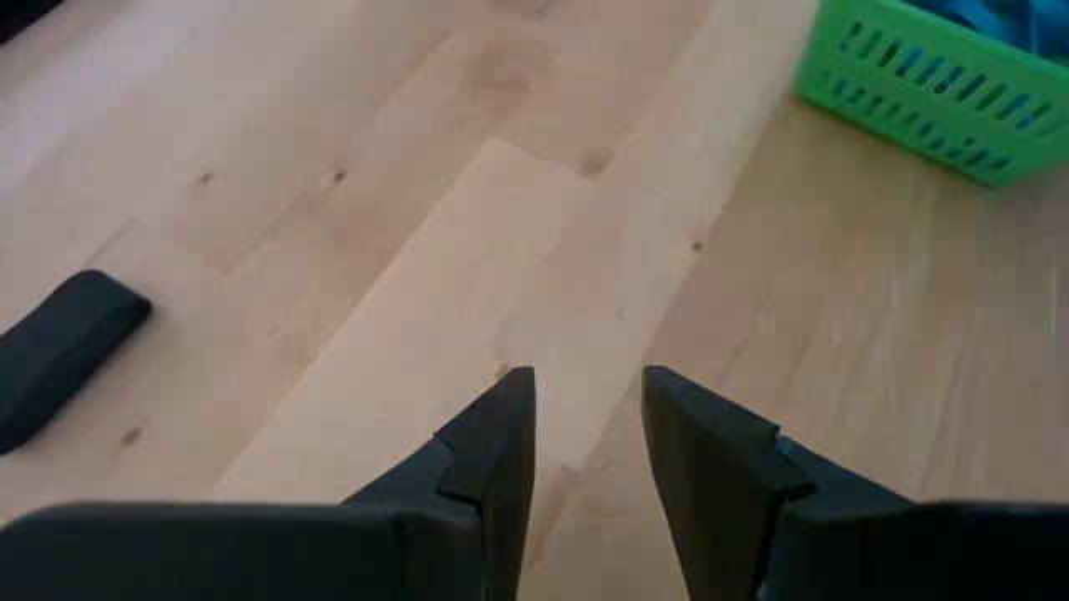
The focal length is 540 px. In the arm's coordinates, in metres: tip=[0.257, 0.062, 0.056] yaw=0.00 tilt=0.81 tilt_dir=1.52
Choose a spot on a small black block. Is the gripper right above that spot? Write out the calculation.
Small black block: pixel (65, 348)
Going straight down, the gripper lands at: (560, 460)
Error right in the image: about -0.153 m
Error up in the image: about 0.029 m
Image right, in the arm's axes = (cos(yaw), sin(yaw)) = (cos(0.00), sin(0.00)) = (1.000, 0.000)
Image up, in the arm's axes = (-sin(yaw), cos(yaw)) = (0.000, 1.000)
Move = error right * image right + error up * image up = -0.153 * (1.000, 0.000) + 0.029 * (0.000, 1.000) = (-0.153, 0.029) m
Target = tip + move = (0.257, 0.062) + (-0.153, 0.029) = (0.104, 0.091) m
Distance to move = sqrt((-0.153)^2 + 0.029^2) = 0.156 m
Lined up (within 0.02 m)? 0.156 >= 0.02, so no
